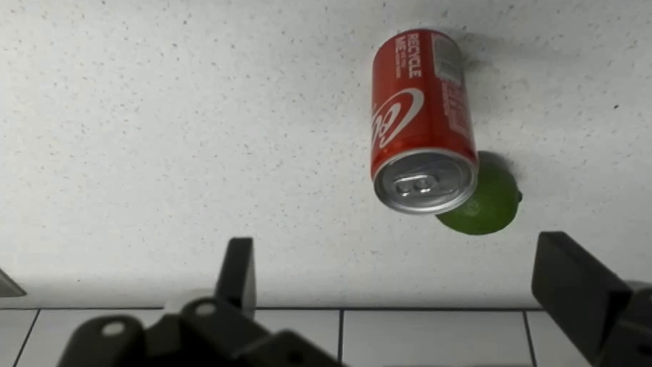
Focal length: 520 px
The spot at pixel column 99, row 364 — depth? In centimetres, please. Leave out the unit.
9.4
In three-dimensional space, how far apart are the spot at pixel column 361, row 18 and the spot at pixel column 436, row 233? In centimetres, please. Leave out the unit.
23.8
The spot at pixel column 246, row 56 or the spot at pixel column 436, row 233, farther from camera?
spot at pixel column 436, row 233
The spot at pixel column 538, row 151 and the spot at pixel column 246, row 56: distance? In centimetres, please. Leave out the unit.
22.9
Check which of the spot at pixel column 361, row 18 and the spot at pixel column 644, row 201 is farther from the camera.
spot at pixel column 644, row 201
